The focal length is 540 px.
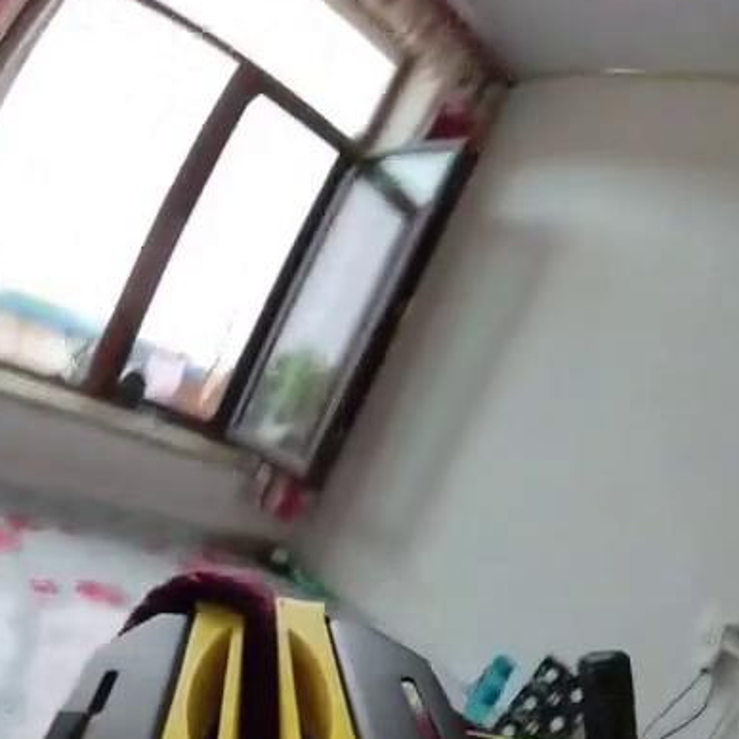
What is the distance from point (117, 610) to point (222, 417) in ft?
4.761

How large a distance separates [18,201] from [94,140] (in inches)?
16.41

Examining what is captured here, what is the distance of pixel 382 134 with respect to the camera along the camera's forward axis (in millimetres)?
2996

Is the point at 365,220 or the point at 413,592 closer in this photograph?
the point at 413,592

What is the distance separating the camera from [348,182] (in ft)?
9.685

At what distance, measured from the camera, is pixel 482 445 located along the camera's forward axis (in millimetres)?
2217

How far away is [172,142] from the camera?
2383 mm

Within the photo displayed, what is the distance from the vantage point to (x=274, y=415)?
8.610 feet

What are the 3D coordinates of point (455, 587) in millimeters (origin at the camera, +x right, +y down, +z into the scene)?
(361, 828, 2015)

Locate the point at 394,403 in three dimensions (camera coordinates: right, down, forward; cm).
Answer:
(11.4, 15.4, 256.2)

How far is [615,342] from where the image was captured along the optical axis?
80.99 inches

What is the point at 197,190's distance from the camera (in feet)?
8.210

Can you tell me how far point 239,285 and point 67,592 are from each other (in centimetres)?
180.7

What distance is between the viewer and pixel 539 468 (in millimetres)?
2029

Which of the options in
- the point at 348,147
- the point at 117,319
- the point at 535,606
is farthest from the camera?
the point at 348,147

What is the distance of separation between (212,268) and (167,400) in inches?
26.66

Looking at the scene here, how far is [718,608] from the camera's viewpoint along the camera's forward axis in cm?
143.4

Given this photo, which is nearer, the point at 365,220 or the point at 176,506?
the point at 176,506

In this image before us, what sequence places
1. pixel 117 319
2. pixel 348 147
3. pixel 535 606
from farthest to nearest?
1. pixel 348 147
2. pixel 117 319
3. pixel 535 606

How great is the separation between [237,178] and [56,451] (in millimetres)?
1555

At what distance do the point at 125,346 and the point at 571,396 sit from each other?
6.190ft

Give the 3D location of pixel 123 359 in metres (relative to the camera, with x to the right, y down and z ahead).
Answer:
(-1.094, -0.099, 2.342)
